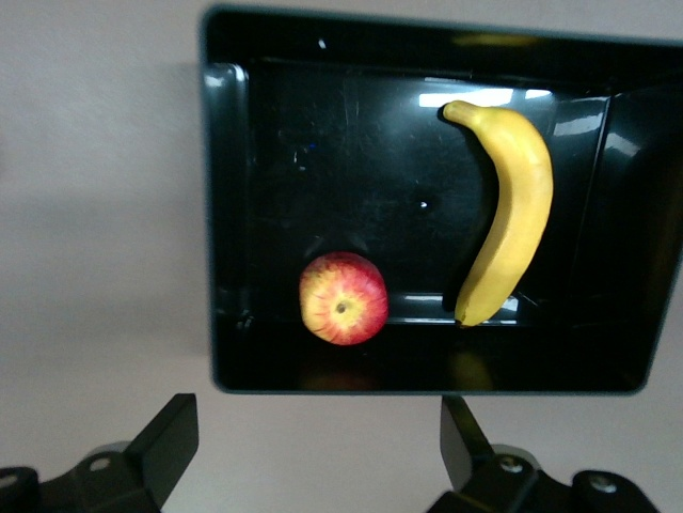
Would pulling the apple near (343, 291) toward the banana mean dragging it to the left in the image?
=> No
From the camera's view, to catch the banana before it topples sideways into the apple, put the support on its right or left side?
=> Left
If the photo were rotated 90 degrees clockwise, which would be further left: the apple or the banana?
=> The apple
